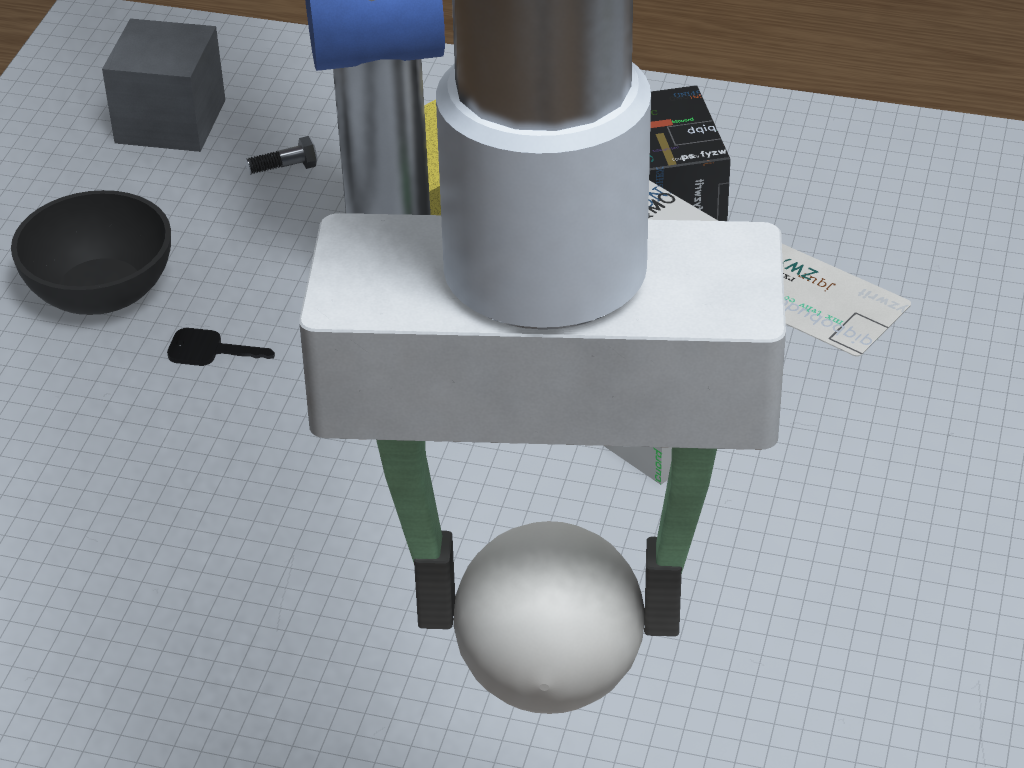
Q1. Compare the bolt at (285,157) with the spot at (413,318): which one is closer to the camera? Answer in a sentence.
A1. In the depth comparison of the bolt at (285,157) and the spot at (413,318), the closer one is the spot at (413,318).

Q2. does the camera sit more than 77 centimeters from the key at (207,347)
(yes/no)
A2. yes

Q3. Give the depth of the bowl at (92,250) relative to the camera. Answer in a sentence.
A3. The bowl at (92,250) sits 126 centimeters from the camera.

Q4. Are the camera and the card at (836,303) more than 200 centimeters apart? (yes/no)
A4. no

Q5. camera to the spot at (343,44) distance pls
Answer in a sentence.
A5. The range from the camera to the spot at (343,44) is 109 centimeters.

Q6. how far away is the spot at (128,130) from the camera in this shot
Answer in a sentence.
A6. Judging by eye, the spot at (128,130) is 134 centimeters from the camera.

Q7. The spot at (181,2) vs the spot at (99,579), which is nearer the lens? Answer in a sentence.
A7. Weighing the spot at (181,2) against the spot at (99,579) for camera distance, the nearer is the spot at (99,579).

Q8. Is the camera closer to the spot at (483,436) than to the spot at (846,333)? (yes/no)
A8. yes

